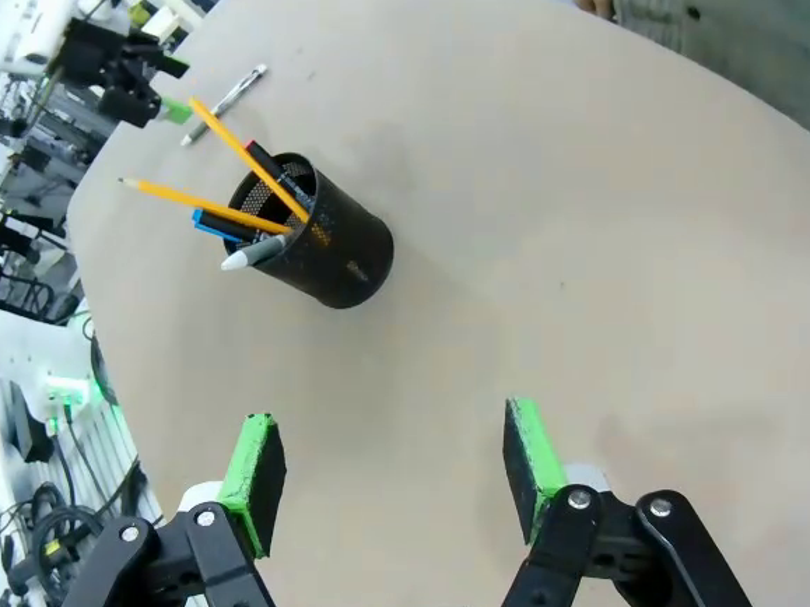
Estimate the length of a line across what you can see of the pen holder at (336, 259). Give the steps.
True size ~ 12.5 cm
Opposite edges: (241, 181), (375, 290)
Apparent size = sqrt((375 - 241)**2 + (290 - 181)**2) = 173 px
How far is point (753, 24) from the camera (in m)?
0.292
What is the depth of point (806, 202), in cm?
23.8
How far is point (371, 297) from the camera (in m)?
0.378
